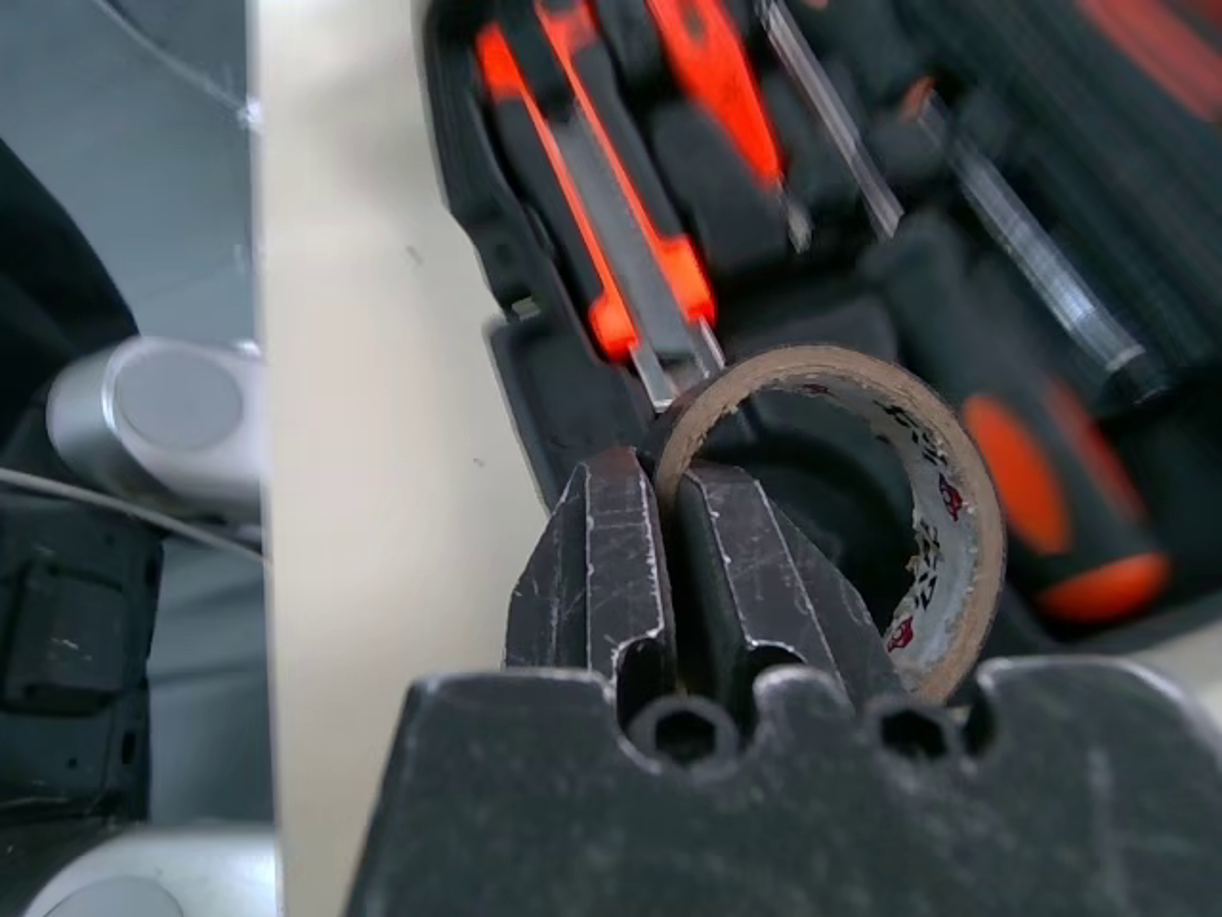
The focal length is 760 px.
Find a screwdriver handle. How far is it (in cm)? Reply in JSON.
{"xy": [1083, 554], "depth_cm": 13.4}
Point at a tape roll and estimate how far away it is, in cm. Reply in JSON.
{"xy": [936, 635], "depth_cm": 10.1}
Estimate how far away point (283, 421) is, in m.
0.205
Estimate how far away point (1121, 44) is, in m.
0.172
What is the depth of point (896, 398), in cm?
10.1
